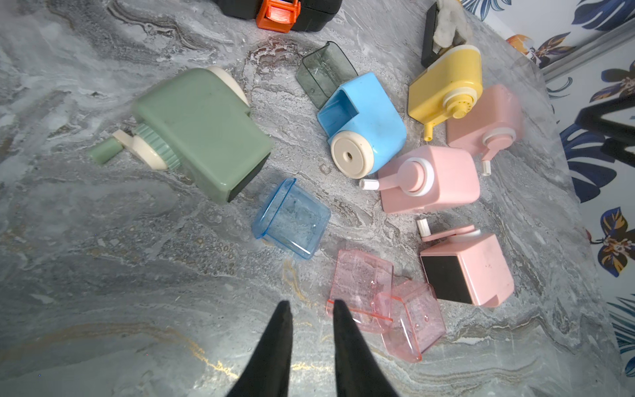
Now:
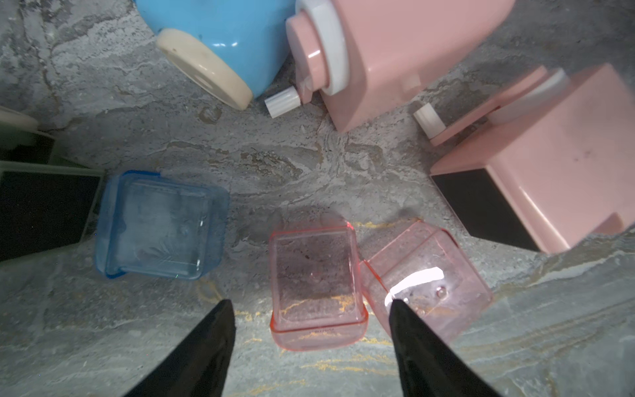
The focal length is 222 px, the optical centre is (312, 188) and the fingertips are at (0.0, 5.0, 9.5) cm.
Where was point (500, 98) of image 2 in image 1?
[457, 231]
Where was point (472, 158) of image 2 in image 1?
[448, 251]
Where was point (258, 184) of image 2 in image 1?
[338, 220]
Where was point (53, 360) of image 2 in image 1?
[152, 285]
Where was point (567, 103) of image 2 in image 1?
[483, 242]
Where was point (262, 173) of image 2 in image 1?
[342, 215]
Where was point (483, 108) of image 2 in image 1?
[449, 232]
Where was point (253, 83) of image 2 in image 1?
[370, 171]
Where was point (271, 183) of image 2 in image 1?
[345, 223]
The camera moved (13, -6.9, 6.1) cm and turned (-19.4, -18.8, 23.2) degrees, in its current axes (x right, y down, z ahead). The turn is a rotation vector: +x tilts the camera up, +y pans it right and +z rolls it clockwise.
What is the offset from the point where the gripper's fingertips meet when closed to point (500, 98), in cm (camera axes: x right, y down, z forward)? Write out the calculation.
Same point in image 1: (457, 231)
Lens distortion: small
With the camera's turn undone = (457, 231) rotated by (19.4, 18.8, -23.2) degrees = (596, 52)
Parallax in x = 596 − 500 = 96 px
Pixels from centre = 596 − 312 = 284 px
Depth = (focal length × move right − pixels from centre × move ahead) / parallax = (222 × 13 − 284 × 6.1) / 96 = (2886 − 1732.4) / 96 = 1153.6 / 96 = 12.0 cm
Right of the camera ≈ 10.2 cm
Down from the camera ≈ -4.6 cm
Offset = (right, down, depth) − fingertips = (10.2, -4.6, 12.0) − (0.0, 5.0, 9.5) = (10.2, -9.6, 2.5) cm
Between the fingers? no
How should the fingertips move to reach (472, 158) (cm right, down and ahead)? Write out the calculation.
Same point in image 1: (448, 251)
Lens distortion: small
With the camera's turn undone = (448, 251) rotated by (19.4, 18.8, -23.2) degrees = (583, 87)
Parallax in x = 583 − 472 = 111 px
Pixels from centre = 583 − 312 = 271 px
Depth = (focal length × move right − pixels from centre × move ahead) / parallax = (222 × 13 − 271 × 6.1) / 111 = (2886 − 1653.1) / 111 = 1232.9 / 111 = 11.1 cm
Right of the camera = (x − centre x) × depth / focal length = (472 − 312) × 11.1 / 222 = 8.0 cm
Down from the camera = (y − centre y) × depth / focal length = (158 − 188) × 11.1 / 222 = -1.5 cm
Offset = (right, down, depth) − fingertips = (8.0, -1.5, 11.1) − (0.0, 5.0, 9.5) = (8.0, -6.5, 1.6) cm
Between the fingers? no
